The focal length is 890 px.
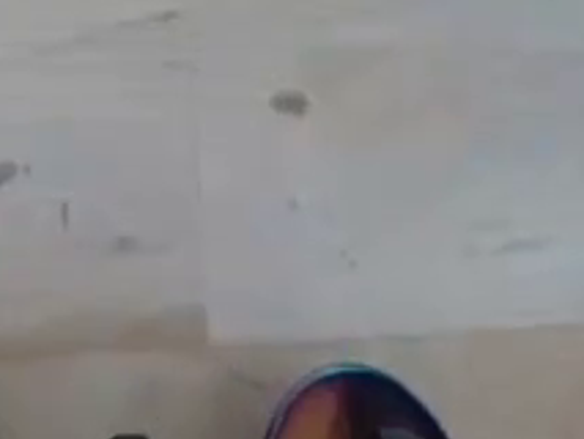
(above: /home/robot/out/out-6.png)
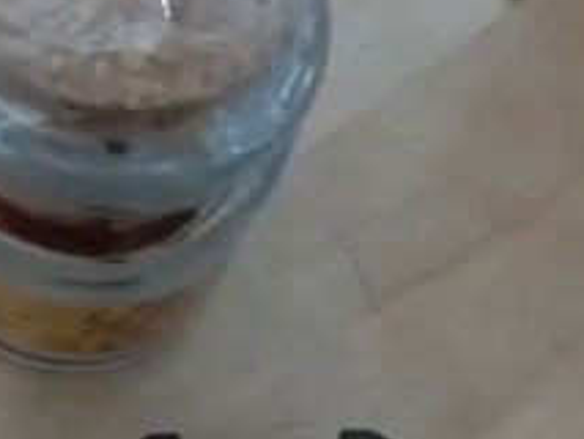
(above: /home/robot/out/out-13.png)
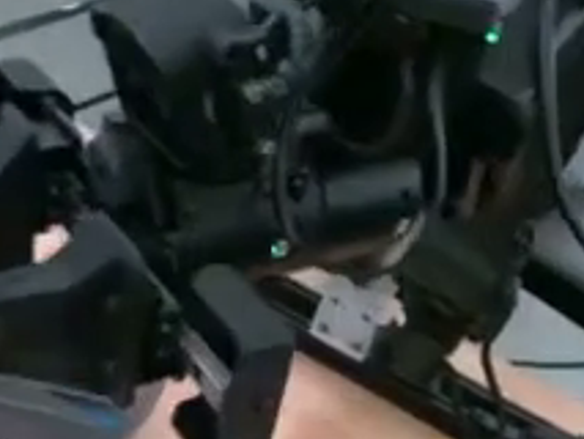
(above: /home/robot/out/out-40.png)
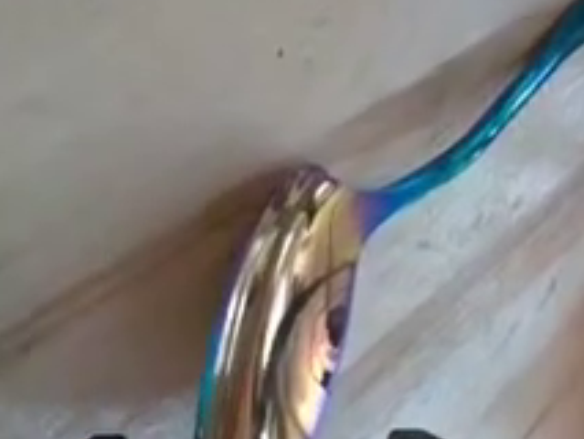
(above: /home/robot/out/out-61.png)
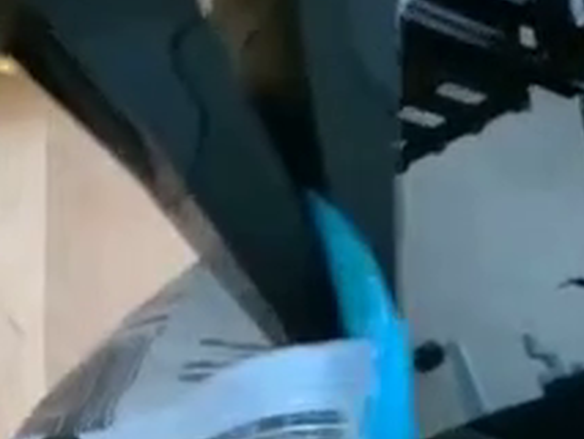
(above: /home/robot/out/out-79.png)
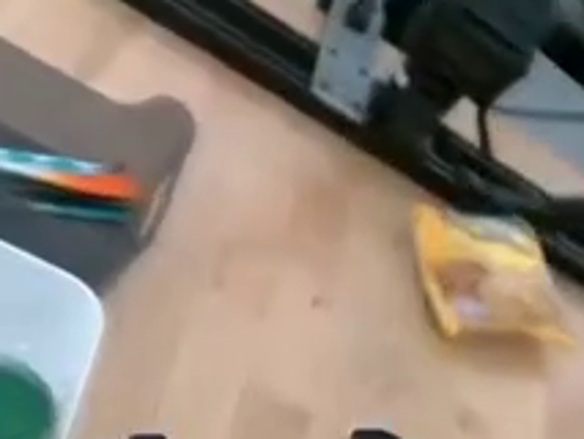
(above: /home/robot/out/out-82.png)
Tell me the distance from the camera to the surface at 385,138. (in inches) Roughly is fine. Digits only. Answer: 30
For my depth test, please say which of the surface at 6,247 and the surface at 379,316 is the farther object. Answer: surface at 379,316
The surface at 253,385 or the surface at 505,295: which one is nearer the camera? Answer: surface at 253,385
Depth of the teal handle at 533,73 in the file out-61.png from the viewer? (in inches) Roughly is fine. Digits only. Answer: 8
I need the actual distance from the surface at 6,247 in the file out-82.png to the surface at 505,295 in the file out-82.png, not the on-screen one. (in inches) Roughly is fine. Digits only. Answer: 16
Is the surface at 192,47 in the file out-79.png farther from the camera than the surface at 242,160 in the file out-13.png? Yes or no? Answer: Yes.
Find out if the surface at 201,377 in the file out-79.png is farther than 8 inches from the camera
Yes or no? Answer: No.
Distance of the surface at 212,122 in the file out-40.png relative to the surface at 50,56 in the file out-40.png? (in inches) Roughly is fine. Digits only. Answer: 125
